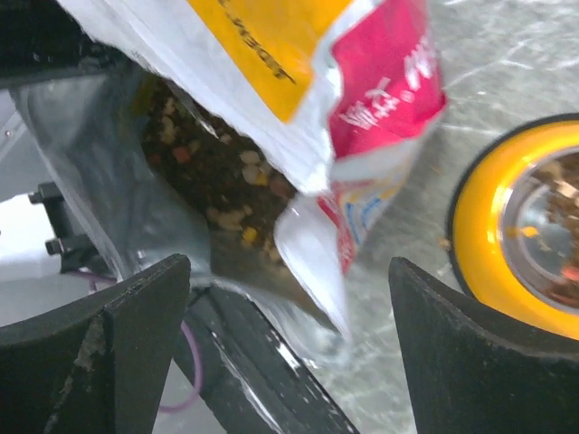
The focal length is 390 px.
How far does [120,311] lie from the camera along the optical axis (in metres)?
0.094

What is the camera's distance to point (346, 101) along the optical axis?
0.733 ft

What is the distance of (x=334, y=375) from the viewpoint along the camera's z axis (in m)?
0.407

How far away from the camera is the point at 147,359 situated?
11.0cm

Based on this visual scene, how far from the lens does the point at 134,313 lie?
0.101 meters

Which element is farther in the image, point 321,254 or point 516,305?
point 516,305

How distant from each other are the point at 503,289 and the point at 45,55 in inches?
13.76

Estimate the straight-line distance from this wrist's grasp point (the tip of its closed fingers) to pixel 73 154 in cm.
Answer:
12.6

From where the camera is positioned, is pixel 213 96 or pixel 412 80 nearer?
pixel 213 96

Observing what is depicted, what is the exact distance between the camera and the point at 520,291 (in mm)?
318

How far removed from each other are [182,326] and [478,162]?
368 mm

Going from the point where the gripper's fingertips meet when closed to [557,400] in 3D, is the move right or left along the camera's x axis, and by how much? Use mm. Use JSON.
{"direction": "right", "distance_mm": 36}

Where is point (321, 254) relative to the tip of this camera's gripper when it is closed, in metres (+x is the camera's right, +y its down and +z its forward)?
(0.018, 0.002, 0.060)

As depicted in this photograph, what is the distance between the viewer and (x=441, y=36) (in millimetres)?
393

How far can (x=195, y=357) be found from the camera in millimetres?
454

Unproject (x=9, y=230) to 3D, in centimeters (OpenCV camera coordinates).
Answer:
(-22.5, 1.1, 32.0)

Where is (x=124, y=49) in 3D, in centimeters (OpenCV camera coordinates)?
(-5.7, -5.8, 13.7)

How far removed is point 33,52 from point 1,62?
0.41 inches

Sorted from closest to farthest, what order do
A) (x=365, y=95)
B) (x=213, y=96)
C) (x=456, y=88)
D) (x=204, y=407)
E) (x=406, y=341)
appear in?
(x=406, y=341) → (x=213, y=96) → (x=365, y=95) → (x=456, y=88) → (x=204, y=407)

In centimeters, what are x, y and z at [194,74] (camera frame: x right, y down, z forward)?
(-3.5, -5.2, 14.5)

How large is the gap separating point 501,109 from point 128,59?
0.348m

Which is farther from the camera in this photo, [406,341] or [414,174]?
[414,174]

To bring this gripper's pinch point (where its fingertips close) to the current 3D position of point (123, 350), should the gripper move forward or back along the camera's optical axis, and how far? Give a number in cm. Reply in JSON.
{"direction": "back", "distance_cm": 5.4}

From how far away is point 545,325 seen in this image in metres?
0.314

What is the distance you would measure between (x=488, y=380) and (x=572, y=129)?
0.345 meters

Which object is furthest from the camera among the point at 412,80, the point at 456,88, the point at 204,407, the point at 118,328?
the point at 204,407

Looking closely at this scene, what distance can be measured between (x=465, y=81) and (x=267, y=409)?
1.308 ft
